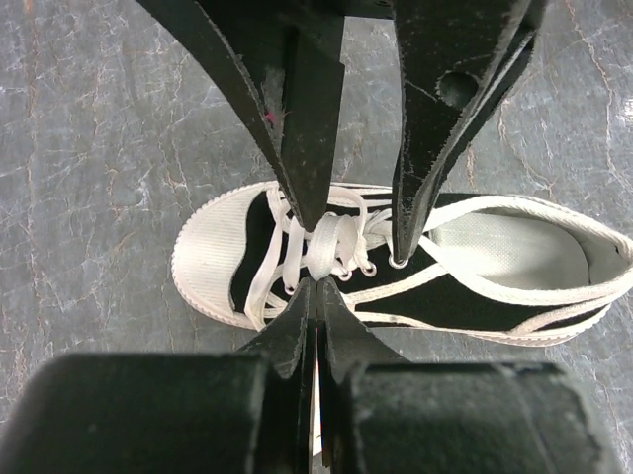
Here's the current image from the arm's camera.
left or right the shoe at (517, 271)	right
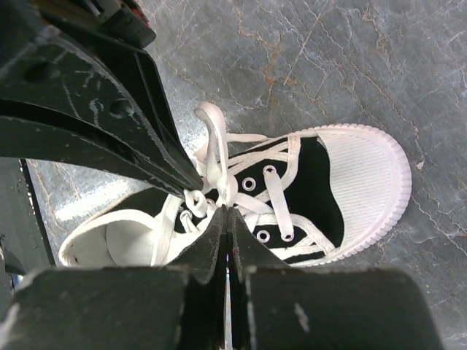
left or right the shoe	right
